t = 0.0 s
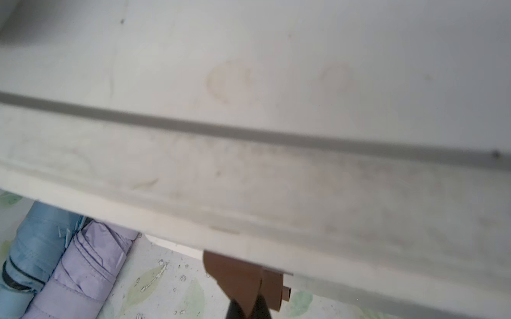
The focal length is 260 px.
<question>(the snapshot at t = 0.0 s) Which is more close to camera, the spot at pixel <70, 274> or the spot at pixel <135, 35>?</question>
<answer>the spot at pixel <135, 35></answer>
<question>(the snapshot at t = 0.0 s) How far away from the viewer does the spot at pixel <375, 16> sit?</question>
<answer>about 6.5 centimeters</answer>
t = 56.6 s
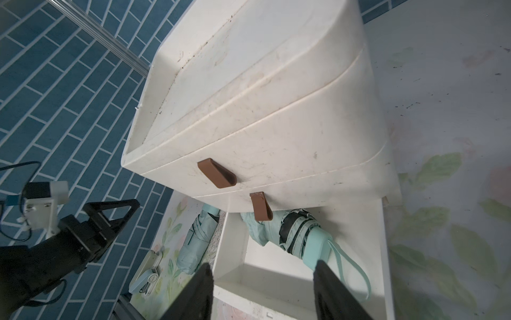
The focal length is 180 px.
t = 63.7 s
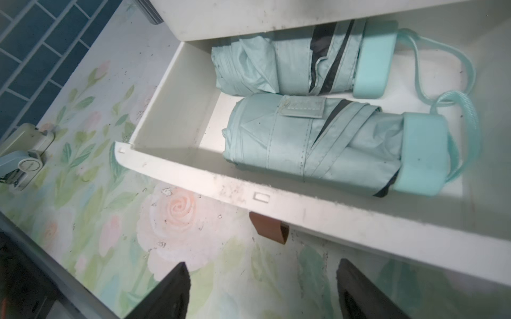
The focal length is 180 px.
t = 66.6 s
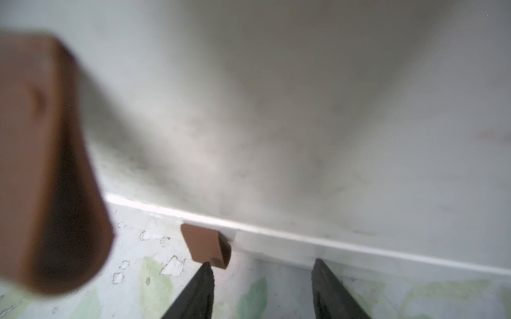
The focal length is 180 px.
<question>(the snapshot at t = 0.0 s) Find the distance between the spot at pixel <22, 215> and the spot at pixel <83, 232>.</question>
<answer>about 16.4 centimeters</answer>
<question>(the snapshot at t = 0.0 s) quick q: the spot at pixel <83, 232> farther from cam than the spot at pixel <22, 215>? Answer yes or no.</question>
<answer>no</answer>
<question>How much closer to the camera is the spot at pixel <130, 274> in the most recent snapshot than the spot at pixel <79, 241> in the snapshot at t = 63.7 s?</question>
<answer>9.5 centimeters</answer>
